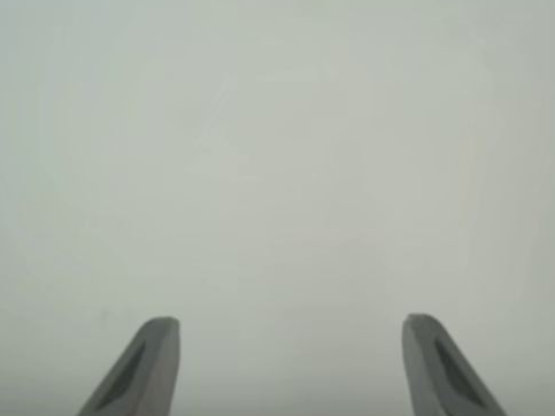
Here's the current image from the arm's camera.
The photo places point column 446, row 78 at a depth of 36 centimeters.
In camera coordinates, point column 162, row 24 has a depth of 35 centimeters.
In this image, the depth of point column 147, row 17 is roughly 35 centimeters.
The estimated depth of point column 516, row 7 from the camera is 34 centimeters.
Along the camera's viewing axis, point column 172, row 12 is 34 centimeters out.
